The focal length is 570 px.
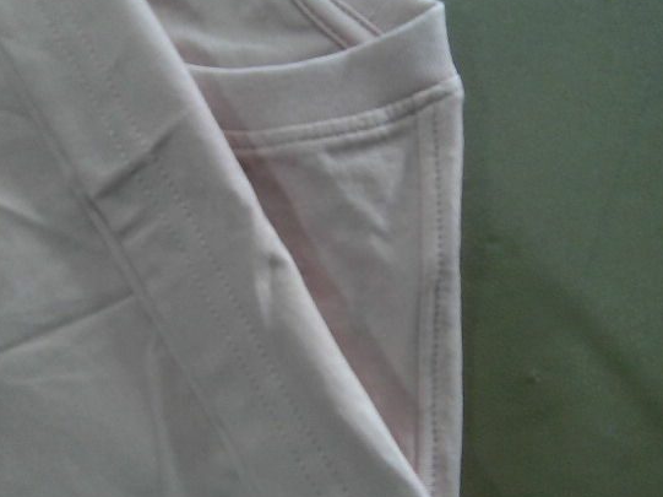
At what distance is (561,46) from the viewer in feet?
0.486

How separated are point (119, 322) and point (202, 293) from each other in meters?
0.023

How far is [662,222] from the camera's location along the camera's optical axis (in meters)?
0.145

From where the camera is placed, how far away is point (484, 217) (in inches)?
5.78

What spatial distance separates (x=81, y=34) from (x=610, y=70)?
0.139 metres

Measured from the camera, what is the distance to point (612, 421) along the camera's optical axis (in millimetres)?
144

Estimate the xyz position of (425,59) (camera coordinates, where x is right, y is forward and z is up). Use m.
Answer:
(0.025, 0.147, 0.049)

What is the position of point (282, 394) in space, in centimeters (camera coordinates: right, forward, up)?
(-1.3, 14.5, -3.7)

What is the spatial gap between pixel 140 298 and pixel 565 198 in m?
0.113

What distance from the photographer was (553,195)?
14.6 cm

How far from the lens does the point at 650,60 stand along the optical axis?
0.483 ft

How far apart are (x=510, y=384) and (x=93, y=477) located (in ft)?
0.359

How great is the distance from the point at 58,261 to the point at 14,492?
0.196ft

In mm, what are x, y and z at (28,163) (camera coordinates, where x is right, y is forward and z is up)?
(-79, 150, 22)

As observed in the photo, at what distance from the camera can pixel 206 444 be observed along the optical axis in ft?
0.478

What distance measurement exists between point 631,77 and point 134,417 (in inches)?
6.17

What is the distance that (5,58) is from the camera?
0.151m

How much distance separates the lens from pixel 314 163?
148mm
